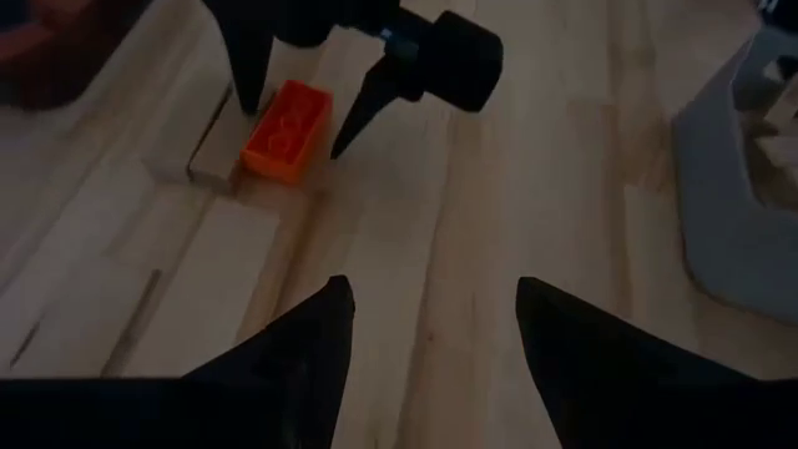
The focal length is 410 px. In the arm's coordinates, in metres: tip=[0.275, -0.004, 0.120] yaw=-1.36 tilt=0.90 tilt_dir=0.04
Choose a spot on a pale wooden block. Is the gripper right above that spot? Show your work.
Pale wooden block: pixel (197, 318)
Where the gripper would land: (374, 379)
Offset right in the image ≈ -0.095 m
Offset up in the image ≈ 0.026 m
Image right, in the arm's axes = (cos(yaw), sin(yaw)) = (cos(-1.36), sin(-1.36)) = (0.209, -0.978)
Image up, in the arm's axes = (-sin(yaw), cos(yaw)) = (0.978, 0.209)
Move = offset right × image right + offset up × image up = -0.095 × (0.209, -0.978) + 0.026 × (0.978, 0.209) = (0.006, 0.098) m
Target = tip + move = (0.275, -0.004) + (0.006, 0.098) = (0.281, 0.094) m
Length of the move = √(0.006² + 0.098²) = 0.098 m
Lined up (within 0.02 m)? 0.098 ≥ 0.02, so no
